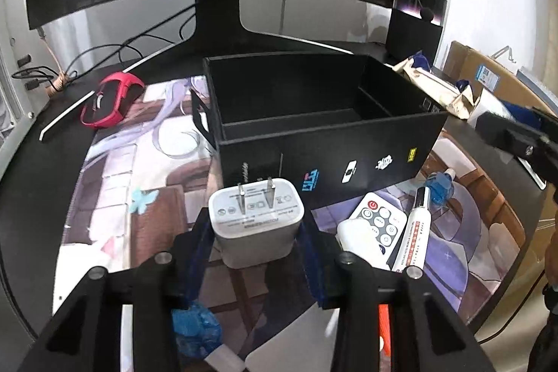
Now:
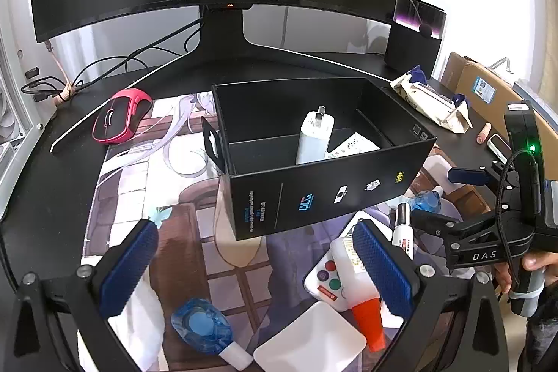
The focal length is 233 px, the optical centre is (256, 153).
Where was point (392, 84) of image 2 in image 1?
[394, 68]
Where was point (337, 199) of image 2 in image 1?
[345, 178]
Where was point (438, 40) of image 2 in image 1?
[439, 27]
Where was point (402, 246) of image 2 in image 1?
[414, 230]
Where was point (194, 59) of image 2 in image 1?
[189, 46]
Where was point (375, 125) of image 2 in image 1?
[380, 104]
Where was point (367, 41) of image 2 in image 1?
[367, 31]
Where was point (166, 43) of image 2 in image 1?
[161, 30]
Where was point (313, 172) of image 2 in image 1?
[318, 142]
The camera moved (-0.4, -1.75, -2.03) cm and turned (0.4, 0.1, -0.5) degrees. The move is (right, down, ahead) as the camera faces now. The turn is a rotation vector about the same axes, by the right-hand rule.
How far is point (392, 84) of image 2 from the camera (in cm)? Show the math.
In image 1: (394, 68)
Lens distortion: too large to triangulate
Depth ≈ 37.1 cm
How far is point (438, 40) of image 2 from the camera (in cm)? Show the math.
In image 1: (439, 27)
Lens distortion: too large to triangulate
Depth ≈ 37.1 cm
